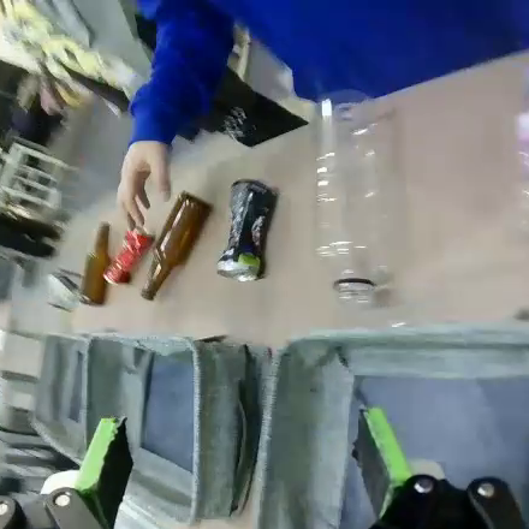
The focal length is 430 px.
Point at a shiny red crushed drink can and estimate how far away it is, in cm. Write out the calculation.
Location: (138, 241)
Endpoints: (115, 283), (144, 230)
Size in pixels = √((144 - 115)² + (283 - 230)²) = 60 px
Physical size ≈ 11.9 cm
Depth = focal length × physical size / size in pixels = 430 × 11.9 / 60 = 85.3 cm
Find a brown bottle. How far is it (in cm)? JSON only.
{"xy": [186, 219], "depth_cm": 67.3}
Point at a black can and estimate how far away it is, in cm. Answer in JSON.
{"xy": [253, 198], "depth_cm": 55.3}
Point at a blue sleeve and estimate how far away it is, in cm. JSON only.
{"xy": [194, 42], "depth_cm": 52.7}
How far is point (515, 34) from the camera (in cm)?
32.8
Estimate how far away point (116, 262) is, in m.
0.831
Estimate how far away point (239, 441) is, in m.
0.477
